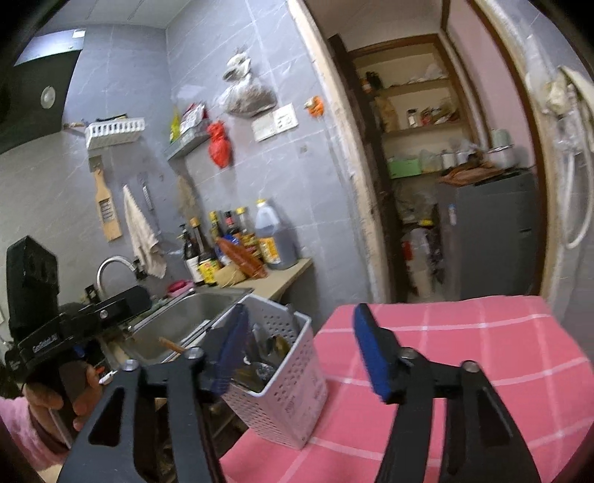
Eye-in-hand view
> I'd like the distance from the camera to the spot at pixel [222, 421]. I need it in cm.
59.4
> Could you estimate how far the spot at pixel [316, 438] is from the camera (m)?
0.214
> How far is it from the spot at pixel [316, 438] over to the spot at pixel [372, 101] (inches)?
83.4
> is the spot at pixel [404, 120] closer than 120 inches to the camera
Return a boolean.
true
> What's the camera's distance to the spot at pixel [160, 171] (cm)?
86.5
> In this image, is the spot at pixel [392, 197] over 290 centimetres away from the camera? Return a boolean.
false
